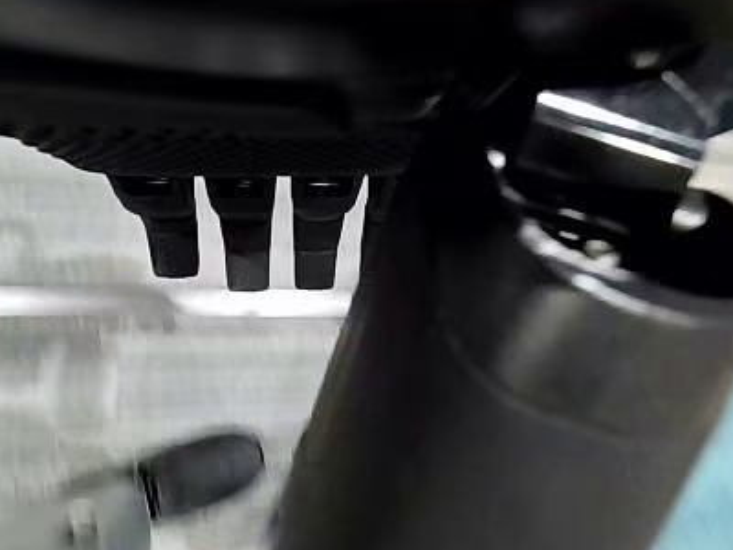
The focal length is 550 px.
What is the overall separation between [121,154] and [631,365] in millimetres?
76

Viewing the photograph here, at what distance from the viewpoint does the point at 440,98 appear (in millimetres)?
69

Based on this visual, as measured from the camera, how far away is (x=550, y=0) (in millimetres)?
58

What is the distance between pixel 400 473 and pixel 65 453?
58.7 cm

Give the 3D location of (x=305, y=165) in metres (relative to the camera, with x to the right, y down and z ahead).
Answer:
(-0.010, -0.018, 0.088)

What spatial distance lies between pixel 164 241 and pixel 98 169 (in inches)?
2.31

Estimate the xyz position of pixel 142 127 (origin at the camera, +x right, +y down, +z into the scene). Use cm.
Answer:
(-3.1, -2.0, 7.2)

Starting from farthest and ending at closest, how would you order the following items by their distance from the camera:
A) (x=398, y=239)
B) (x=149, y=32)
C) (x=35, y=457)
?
(x=35, y=457), (x=398, y=239), (x=149, y=32)

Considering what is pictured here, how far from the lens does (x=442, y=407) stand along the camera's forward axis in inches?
3.04

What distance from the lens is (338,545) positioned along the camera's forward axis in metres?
0.09

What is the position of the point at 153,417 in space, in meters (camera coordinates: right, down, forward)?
(-0.228, 0.151, 0.582)

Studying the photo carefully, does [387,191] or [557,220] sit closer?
[557,220]

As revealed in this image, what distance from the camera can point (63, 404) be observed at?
0.56 metres

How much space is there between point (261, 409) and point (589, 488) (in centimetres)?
57.1

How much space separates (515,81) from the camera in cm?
6.6

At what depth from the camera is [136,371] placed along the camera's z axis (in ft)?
1.91

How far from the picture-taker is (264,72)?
2.44 inches

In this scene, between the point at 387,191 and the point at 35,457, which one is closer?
the point at 387,191

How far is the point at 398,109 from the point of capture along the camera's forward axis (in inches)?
2.73

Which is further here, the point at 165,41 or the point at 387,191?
the point at 387,191

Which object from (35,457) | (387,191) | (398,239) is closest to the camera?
(398,239)

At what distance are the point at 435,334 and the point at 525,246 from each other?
1.7cm
